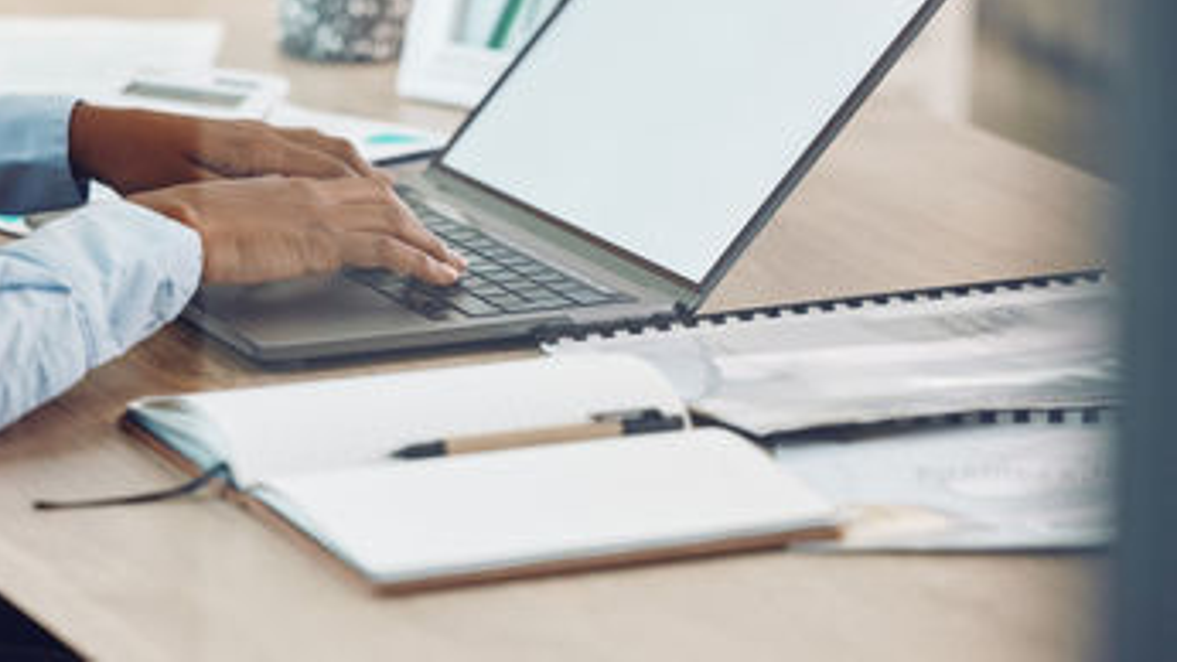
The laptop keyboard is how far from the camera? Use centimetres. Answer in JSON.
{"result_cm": 153}

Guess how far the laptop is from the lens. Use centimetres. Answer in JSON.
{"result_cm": 161}

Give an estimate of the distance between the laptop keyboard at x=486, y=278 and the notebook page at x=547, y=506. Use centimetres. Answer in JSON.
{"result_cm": 30}

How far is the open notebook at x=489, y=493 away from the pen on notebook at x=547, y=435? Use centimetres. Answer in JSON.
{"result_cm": 6}

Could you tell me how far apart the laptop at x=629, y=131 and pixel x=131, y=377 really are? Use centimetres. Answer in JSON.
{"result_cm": 31}

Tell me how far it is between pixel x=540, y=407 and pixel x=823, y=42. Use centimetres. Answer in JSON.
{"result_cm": 31}

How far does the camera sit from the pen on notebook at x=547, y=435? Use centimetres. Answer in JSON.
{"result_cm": 131}

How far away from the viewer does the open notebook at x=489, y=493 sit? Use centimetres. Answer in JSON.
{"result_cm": 125}

